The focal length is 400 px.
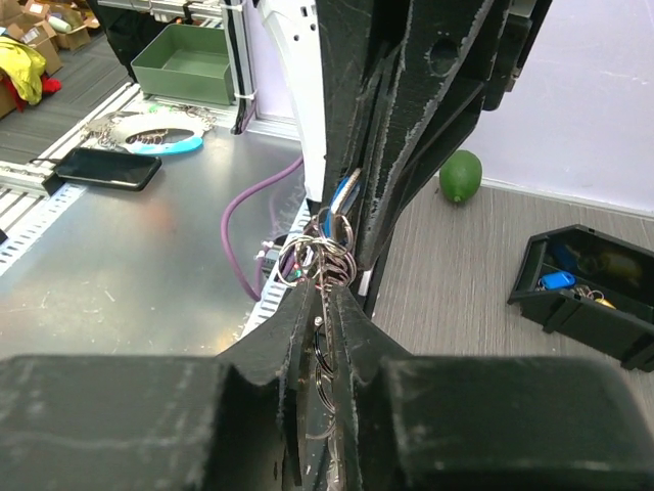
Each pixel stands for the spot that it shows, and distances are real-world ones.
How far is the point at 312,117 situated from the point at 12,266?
45.8 centimetres

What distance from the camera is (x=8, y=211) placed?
1.949ft

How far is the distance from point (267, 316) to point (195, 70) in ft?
2.07

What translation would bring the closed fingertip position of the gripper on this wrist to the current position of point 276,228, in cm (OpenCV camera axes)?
(-7.2, -4.2, 43.0)

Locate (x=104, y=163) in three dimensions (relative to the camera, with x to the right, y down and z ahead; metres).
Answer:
(-0.364, -0.133, 0.645)

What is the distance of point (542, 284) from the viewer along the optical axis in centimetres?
52.0

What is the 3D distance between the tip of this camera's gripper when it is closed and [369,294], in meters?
0.37

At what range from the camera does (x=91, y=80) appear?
8.050ft

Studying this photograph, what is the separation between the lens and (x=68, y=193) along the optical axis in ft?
2.02

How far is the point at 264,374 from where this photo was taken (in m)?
0.07

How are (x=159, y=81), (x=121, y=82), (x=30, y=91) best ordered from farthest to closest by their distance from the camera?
(x=121, y=82)
(x=30, y=91)
(x=159, y=81)

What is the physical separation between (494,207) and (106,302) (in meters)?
0.56

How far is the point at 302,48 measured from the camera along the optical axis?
1.161 feet

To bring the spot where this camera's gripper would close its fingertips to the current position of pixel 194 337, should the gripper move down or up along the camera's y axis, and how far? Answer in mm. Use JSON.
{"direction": "down", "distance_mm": 90}

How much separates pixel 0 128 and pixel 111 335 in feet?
7.67

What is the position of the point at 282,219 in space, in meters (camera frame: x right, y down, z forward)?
(-0.068, -0.038, 0.591)

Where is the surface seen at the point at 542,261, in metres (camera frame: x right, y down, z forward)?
(0.267, 0.020, 0.497)

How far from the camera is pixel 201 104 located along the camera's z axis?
2.543 ft

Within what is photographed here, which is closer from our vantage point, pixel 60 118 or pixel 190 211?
pixel 190 211

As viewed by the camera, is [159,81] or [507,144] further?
[159,81]

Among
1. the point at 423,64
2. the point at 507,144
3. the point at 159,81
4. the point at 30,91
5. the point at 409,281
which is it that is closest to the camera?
the point at 423,64

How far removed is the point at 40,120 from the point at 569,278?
261.5cm

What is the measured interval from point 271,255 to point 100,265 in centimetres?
22.7

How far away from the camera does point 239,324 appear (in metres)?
0.48

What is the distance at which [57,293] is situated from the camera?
50.3 centimetres

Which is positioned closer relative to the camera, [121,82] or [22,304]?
[22,304]

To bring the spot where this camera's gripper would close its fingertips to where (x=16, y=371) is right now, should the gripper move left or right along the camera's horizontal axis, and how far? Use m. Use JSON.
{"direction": "left", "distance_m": 0.024}
